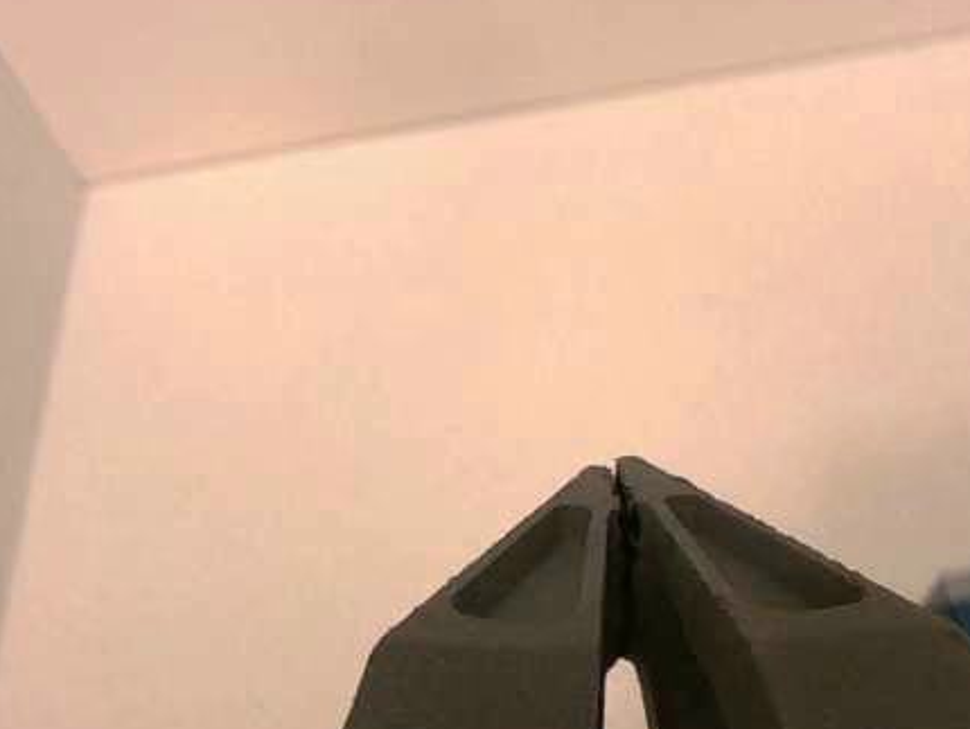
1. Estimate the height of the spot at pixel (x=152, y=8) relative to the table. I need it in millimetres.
112 millimetres
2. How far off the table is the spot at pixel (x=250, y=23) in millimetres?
93 millimetres
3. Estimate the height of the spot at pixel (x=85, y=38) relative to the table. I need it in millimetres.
102 millimetres
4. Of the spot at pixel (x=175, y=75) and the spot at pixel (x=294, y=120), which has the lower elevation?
the spot at pixel (x=294, y=120)
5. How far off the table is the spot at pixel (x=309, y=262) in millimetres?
0 millimetres
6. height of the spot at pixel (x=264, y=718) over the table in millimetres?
0 millimetres
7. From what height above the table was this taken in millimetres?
453 millimetres
